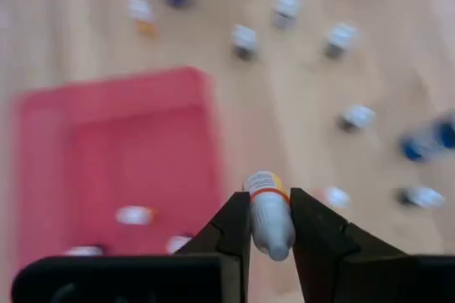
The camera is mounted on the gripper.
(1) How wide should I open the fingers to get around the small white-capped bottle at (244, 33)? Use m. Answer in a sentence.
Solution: To fit around the small white-capped bottle at (244, 33), the fingers should spread 0.027m.
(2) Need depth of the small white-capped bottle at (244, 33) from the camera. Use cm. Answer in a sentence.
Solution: The small white-capped bottle at (244, 33) lies at roughly 32.3cm from the camera.
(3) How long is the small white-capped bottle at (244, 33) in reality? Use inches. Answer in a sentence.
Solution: The longest measurement of the small white-capped bottle at (244, 33) is around 1.5in.
